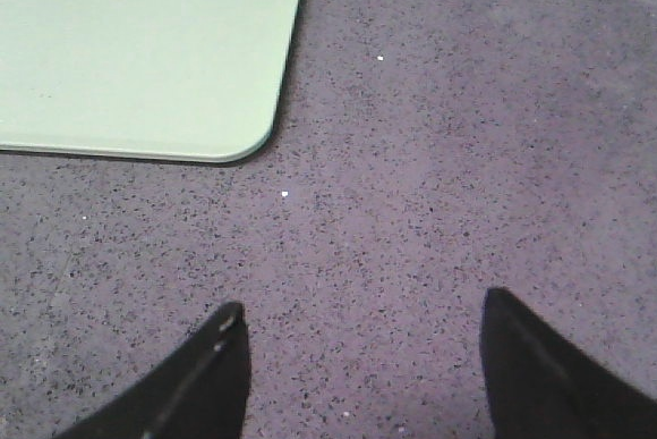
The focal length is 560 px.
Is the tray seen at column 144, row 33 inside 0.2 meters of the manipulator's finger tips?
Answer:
No
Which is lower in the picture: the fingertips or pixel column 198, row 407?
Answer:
Pixel column 198, row 407
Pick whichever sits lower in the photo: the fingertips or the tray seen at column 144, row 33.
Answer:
The fingertips
